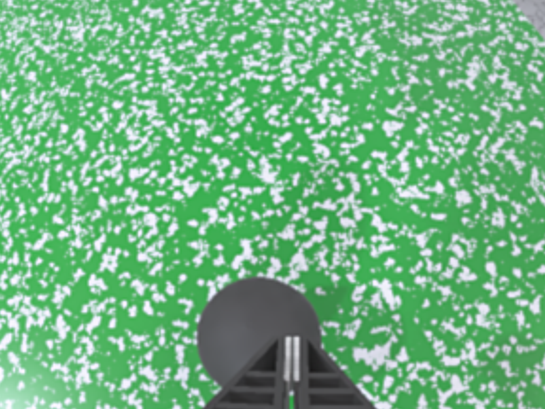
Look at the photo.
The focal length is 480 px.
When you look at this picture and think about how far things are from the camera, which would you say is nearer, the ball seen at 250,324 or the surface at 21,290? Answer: The ball seen at 250,324 is nearer.
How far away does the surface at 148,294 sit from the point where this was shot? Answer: Roughly 22.8 cm from the viewpoint.
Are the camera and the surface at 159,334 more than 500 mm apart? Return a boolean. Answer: False
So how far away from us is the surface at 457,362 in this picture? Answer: Around 19.5 cm.
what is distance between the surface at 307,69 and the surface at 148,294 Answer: Close to 16.2 cm.
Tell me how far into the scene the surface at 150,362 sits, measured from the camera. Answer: Somewhere near 21.1 cm.
